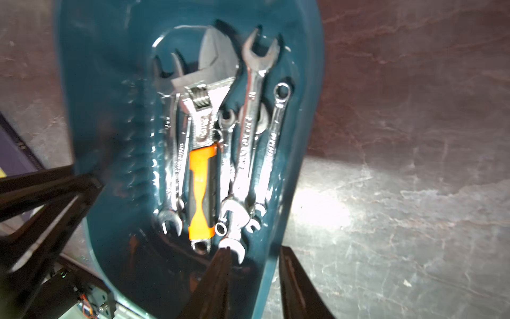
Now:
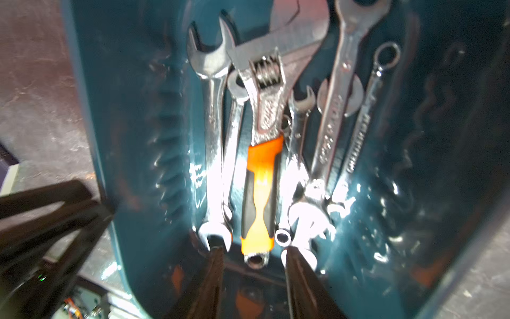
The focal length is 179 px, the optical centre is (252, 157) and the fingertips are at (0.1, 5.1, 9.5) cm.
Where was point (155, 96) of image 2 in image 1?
[129, 106]
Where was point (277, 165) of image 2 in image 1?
[213, 167]
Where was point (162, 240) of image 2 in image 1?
[127, 218]
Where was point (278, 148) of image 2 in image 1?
[211, 154]
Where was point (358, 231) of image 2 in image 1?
[272, 227]
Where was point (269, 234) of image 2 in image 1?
[208, 224]
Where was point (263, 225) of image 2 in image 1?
[203, 216]
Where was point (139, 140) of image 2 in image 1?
[116, 137]
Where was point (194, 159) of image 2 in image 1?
[156, 157]
